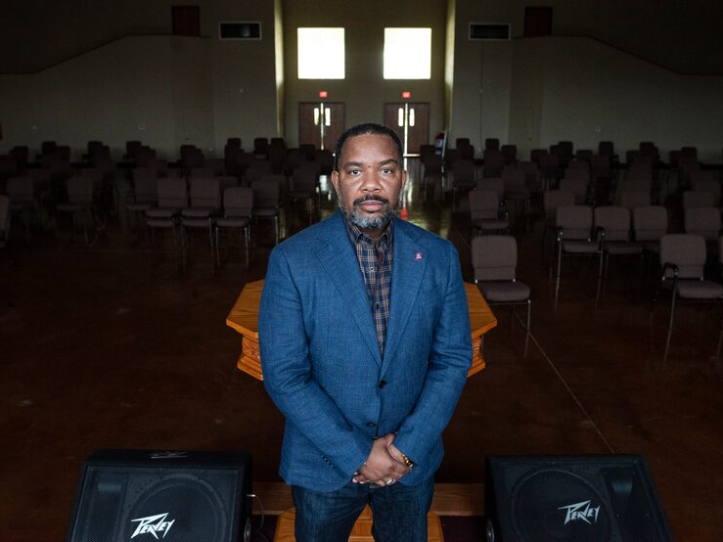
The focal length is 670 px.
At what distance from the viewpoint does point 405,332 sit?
2058 millimetres

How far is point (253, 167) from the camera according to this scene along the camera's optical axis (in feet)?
37.8

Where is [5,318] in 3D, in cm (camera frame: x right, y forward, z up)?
(-335, 631, -45)

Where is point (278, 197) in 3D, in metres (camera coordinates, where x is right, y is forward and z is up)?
(-1.20, 9.66, 1.07)

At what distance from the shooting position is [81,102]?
701 inches

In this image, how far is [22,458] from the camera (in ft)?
12.9

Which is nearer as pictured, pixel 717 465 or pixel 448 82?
pixel 717 465

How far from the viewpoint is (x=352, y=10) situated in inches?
784

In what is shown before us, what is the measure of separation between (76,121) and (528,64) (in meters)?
12.2

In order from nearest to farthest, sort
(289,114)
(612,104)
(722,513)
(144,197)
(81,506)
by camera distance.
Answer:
(81,506), (722,513), (144,197), (612,104), (289,114)

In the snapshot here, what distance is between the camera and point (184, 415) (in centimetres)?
449

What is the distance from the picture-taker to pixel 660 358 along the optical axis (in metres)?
5.48

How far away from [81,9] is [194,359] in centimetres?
1734

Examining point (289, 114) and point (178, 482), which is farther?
point (289, 114)

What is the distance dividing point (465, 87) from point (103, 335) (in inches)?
599

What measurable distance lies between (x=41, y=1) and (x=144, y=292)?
15.8m

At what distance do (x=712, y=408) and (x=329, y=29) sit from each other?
17826 mm

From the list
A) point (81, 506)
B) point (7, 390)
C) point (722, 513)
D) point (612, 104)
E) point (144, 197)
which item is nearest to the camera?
point (81, 506)

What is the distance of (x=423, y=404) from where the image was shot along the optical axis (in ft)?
6.90

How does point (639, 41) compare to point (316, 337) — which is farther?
point (639, 41)

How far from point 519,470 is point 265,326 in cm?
125

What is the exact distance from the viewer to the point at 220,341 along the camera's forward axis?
5.76m

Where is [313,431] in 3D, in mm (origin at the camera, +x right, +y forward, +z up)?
(-145, 2024, -488)
